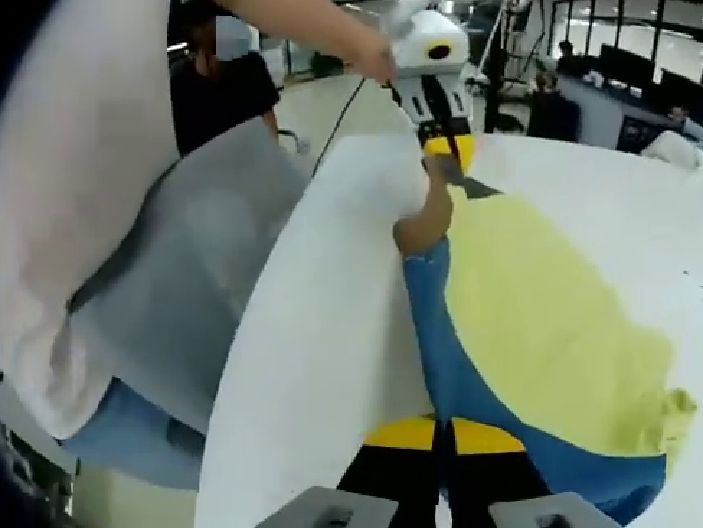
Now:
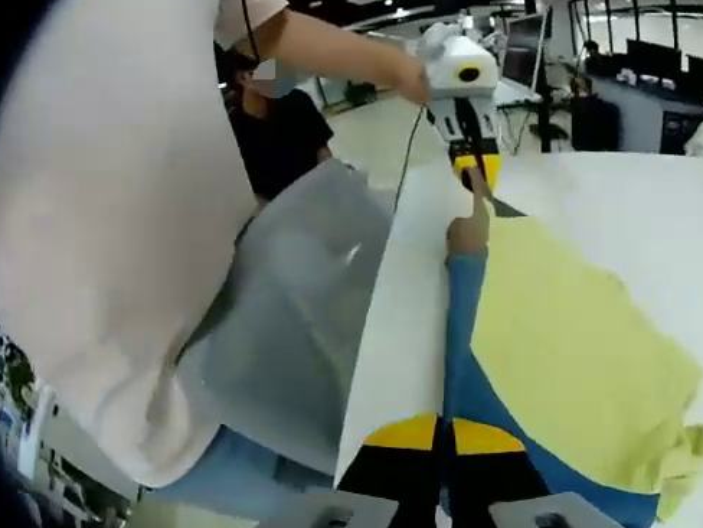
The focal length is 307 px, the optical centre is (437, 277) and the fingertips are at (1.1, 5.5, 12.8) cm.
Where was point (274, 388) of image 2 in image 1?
[173, 346]
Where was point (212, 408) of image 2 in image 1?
[107, 360]
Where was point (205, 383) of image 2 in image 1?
[100, 333]
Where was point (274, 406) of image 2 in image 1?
[171, 363]
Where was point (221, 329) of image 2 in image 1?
[124, 279]
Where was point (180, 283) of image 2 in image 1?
[89, 230]
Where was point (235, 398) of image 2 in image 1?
[132, 352]
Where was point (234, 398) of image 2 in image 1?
[130, 352]
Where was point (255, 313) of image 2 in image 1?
[164, 267]
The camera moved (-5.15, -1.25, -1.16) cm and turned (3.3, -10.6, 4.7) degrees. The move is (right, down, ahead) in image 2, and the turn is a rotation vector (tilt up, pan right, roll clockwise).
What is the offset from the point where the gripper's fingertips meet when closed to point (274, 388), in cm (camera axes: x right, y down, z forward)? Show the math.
Match in image 1: (173, 346)
Lens distortion: too large to triangulate
Estimated depth ≈ 25.3 cm
Right of the camera ≈ -15.9 cm
Down from the camera ≈ 10.7 cm
Offset = (right, down, depth) − fingertips = (-15.9, 10.7, 25.3) − (1.1, 5.5, 12.8) = (-17.0, 5.2, 12.5) cm
Between the fingers? no
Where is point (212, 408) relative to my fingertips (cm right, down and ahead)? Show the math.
Match in image 1: (107, 360)
Lens distortion: too large to triangulate
Estimated depth ≈ 18.3 cm
Right of the camera ≈ -18.4 cm
Down from the camera ≈ 10.7 cm
Offset = (right, down, depth) − fingertips = (-18.4, 10.7, 18.3) − (1.1, 5.5, 12.8) = (-19.5, 5.2, 5.5) cm
Between the fingers? no
